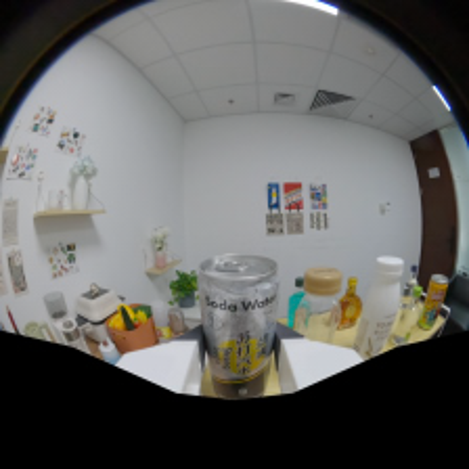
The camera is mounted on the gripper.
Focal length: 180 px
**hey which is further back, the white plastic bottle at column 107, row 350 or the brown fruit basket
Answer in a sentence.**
Of the white plastic bottle at column 107, row 350 and the brown fruit basket, the one farther from the camera is the brown fruit basket.

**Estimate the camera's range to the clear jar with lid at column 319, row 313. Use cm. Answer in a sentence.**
The clear jar with lid at column 319, row 313 sits 14.9 cm from the camera.

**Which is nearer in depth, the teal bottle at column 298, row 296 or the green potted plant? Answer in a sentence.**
Looking at the teal bottle at column 298, row 296 and the green potted plant, what sits nearer the lens is the teal bottle.

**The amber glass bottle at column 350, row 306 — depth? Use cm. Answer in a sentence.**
The distance between the camera and the amber glass bottle at column 350, row 306 comes out to 24.9 cm.

